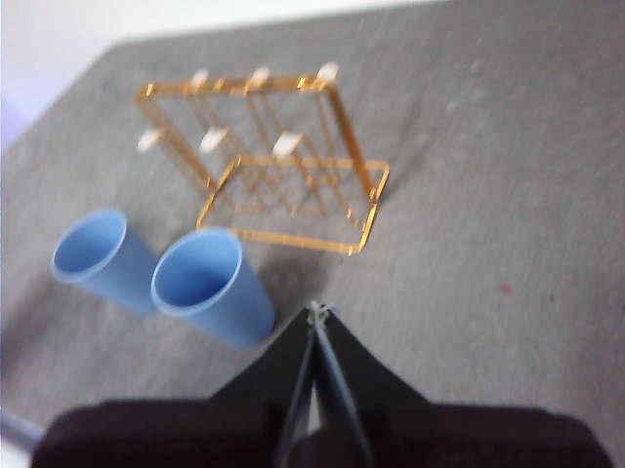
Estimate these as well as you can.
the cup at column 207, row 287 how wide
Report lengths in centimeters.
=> 7.8 centimeters
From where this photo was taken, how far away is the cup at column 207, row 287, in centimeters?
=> 43.0 centimeters.
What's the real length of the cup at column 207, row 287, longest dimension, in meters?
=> 0.114 meters or so.
